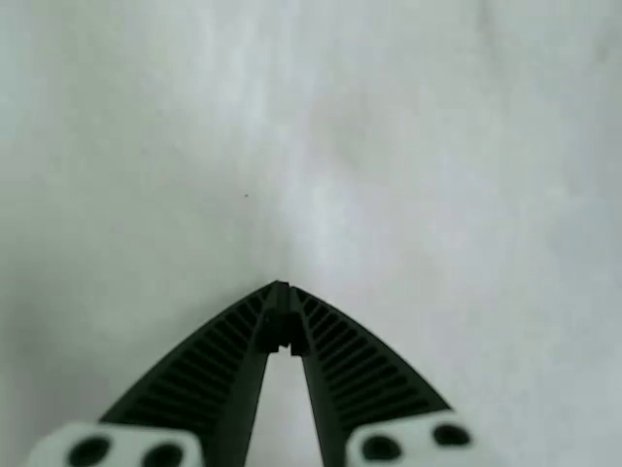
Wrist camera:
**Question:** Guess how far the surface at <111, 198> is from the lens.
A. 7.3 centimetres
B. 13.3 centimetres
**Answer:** B

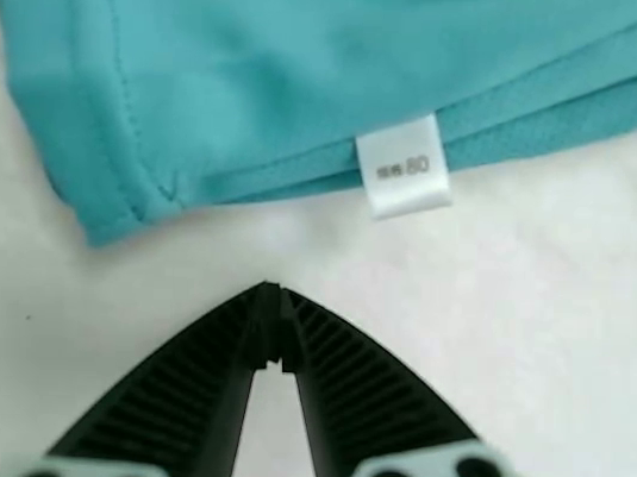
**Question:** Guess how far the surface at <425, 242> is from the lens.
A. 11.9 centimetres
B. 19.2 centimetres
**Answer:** A

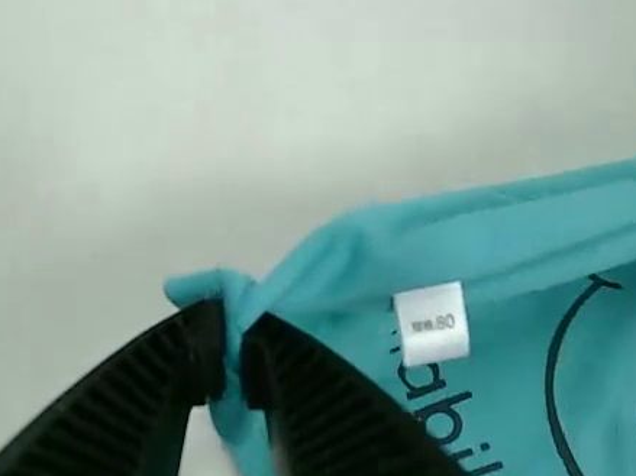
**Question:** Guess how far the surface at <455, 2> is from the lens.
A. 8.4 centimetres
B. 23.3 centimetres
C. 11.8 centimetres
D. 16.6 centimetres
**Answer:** B

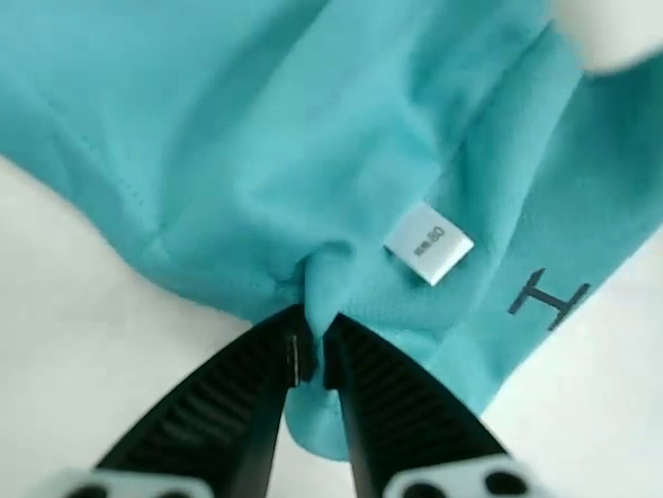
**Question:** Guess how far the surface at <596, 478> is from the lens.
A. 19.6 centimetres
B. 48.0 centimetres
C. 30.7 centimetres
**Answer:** A

